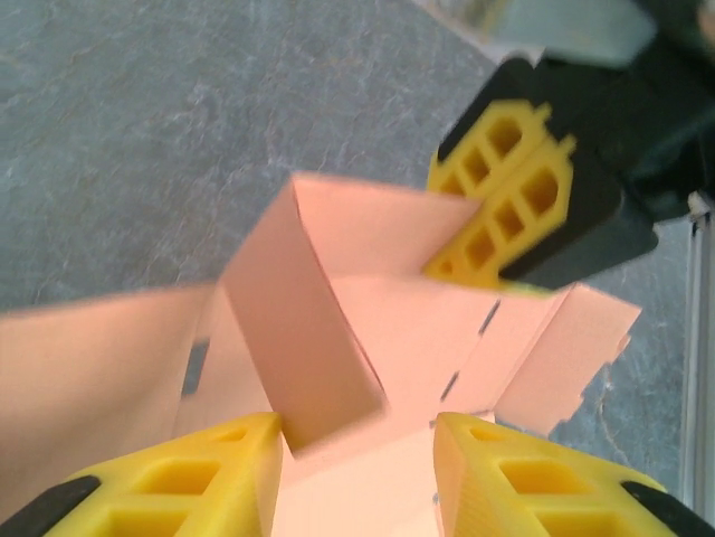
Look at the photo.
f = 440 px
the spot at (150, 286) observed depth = 265 mm.
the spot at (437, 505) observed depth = 246 mm.
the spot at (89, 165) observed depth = 289 mm.
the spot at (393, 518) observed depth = 228 mm.
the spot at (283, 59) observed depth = 410 mm.
